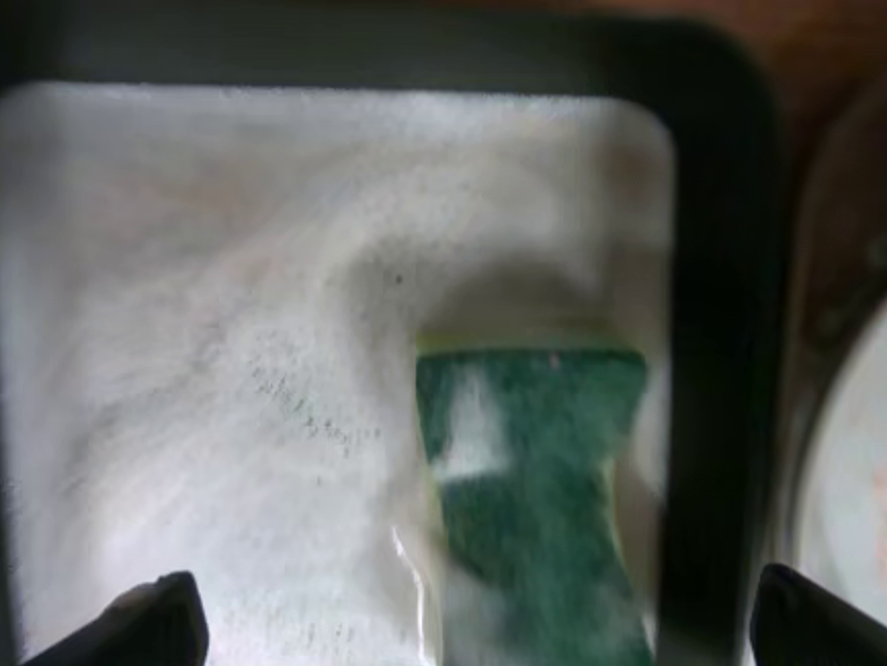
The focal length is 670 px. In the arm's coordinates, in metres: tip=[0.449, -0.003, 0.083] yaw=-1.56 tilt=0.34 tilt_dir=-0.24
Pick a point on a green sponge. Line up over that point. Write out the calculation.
Green sponge: at (525, 408)
Going straight down, the gripper lands at: (455, 485)
Error right in the image ≈ 0.016 m
Error up in the image ≈ 0.018 m
Image right, in the arm's axes = (cos(yaw), sin(yaw)) = (cos(-1.56), sin(-1.56)) = (0.011, -1.000)
Image up, in the arm's axes = (-sin(yaw), cos(yaw)) = (1.000, 0.011)
Move = error right × image right + error up × image up = 0.016 × (0.011, -1.000) + 0.018 × (1.000, 0.011) = (0.018, -0.016) m
Target = tip + move = (0.449, -0.003) + (0.018, -0.016) = (0.467, -0.019) m
Distance to move = √(0.018² + (-0.016)²) = 0.024 m
Already lined up (within 0.02 m)? 0.024 ≥ 0.02, so no
